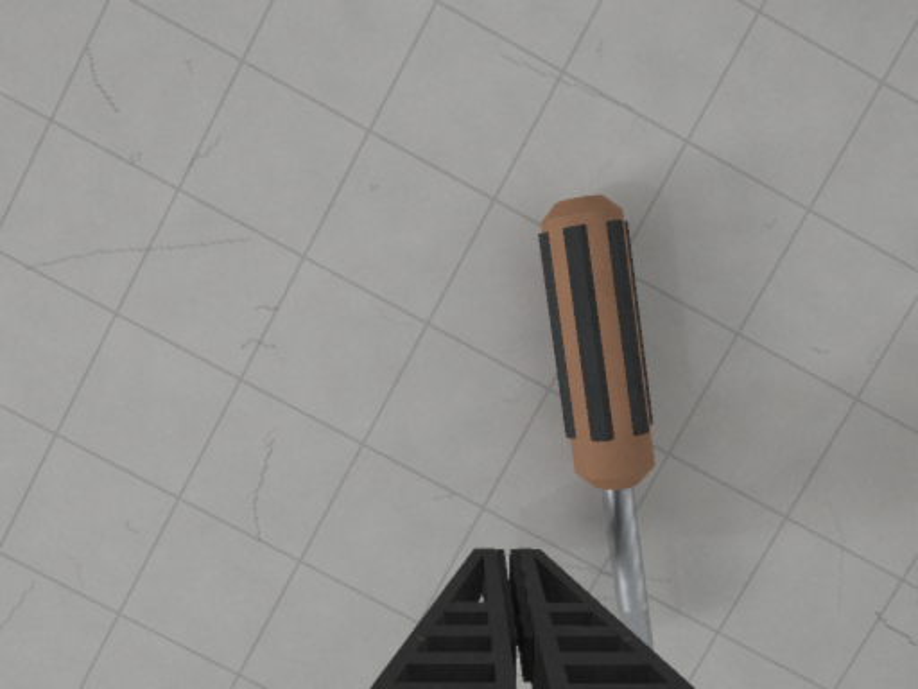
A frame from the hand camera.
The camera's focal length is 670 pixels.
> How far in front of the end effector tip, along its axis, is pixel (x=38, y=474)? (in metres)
Pixel (x=38, y=474) is 0.012 metres ahead.
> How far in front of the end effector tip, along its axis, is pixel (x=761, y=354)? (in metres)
Pixel (x=761, y=354) is 0.014 metres ahead.
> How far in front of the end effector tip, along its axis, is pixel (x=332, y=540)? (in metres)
Pixel (x=332, y=540) is 0.011 metres ahead.
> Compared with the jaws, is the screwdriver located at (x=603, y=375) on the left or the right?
Right, no doubt.
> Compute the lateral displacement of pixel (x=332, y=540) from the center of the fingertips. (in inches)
Something like 1.3 inches to the left.
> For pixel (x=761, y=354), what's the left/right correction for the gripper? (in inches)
2.0 inches to the right, roughly.
